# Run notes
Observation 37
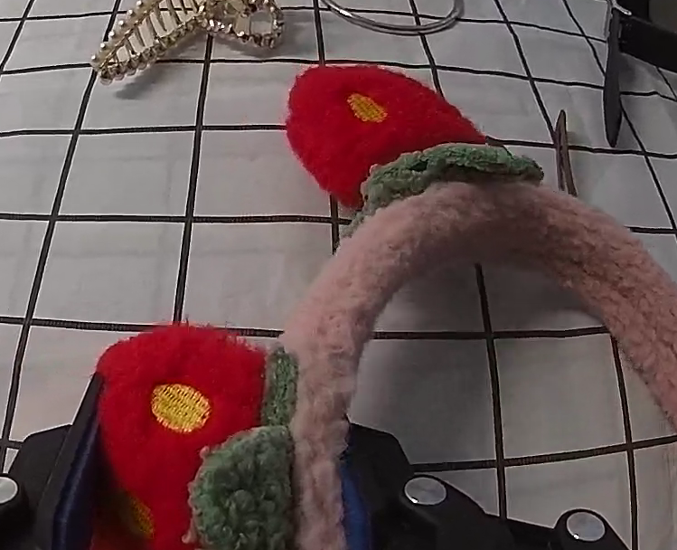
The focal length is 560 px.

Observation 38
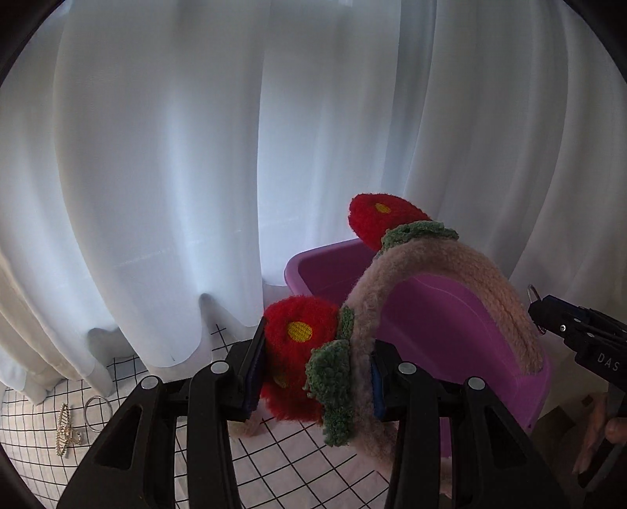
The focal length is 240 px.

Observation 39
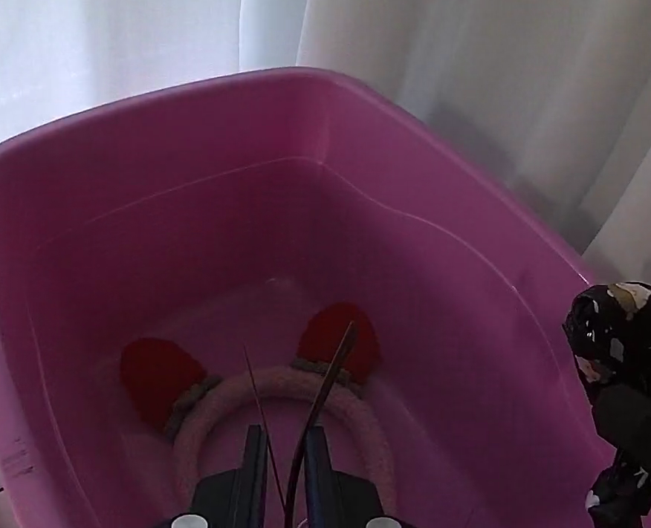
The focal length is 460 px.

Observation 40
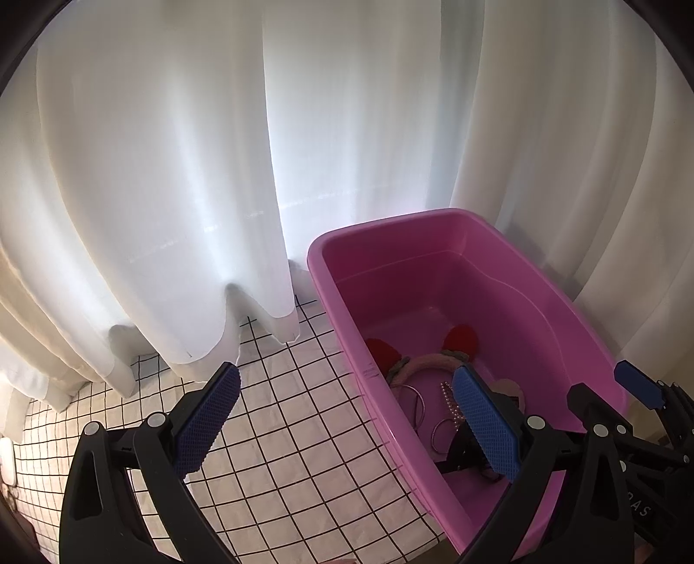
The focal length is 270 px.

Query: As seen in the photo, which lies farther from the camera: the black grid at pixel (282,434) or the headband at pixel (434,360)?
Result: The headband
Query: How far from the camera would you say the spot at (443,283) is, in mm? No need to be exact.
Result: 422 mm
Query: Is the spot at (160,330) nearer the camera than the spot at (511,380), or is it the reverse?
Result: The spot at (160,330)
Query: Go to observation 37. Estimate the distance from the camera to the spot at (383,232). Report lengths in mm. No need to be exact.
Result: 120 mm
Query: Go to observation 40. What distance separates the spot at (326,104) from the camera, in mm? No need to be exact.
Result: 246 mm
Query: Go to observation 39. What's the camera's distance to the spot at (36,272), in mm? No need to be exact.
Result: 226 mm
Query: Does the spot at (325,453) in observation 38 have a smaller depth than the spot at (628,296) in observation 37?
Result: No
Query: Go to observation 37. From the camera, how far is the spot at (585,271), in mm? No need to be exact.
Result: 162 mm
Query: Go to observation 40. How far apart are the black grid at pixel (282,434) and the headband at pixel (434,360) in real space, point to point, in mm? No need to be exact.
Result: 239 mm
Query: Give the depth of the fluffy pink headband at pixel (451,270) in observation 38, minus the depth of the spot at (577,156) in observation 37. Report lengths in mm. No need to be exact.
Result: -78 mm
